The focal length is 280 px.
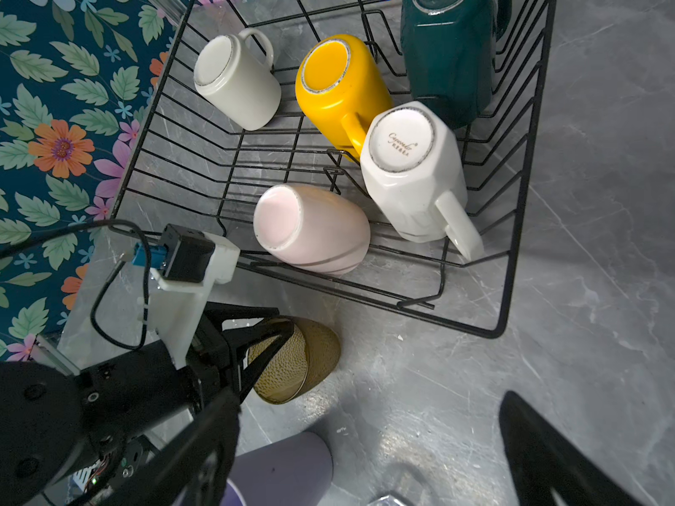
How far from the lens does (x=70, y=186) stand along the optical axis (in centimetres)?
62.3

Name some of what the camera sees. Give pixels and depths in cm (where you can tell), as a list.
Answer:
- pale pink rounded mug (314, 236): 24.2 cm
- dark green mug (446, 57): 21.4 cm
- white faceted mug (415, 184): 18.6 cm
- yellow mug (337, 87): 24.3 cm
- olive-brown textured glass (297, 364)
- cream mug (235, 83): 36.3 cm

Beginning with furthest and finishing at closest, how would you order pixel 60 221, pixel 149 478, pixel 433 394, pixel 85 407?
pixel 60 221
pixel 433 394
pixel 85 407
pixel 149 478

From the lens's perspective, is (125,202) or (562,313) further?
(125,202)

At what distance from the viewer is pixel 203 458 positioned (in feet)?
0.295

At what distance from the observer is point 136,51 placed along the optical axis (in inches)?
25.89

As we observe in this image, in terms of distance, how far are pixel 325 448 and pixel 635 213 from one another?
36.3 cm

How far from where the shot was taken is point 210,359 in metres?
0.234

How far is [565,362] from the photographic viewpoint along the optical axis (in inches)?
9.09

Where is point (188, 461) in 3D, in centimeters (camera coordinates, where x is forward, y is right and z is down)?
(8.4, -4.1, 5.4)

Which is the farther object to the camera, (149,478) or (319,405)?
(319,405)

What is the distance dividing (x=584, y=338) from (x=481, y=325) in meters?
0.081

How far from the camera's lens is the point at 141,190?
58.5cm

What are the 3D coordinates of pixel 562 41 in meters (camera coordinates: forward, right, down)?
(0.279, 0.240, -0.211)

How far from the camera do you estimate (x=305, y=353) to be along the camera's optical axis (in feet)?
0.917

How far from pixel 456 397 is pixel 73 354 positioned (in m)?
0.678

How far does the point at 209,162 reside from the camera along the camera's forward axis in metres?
0.507

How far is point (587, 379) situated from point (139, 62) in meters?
0.930
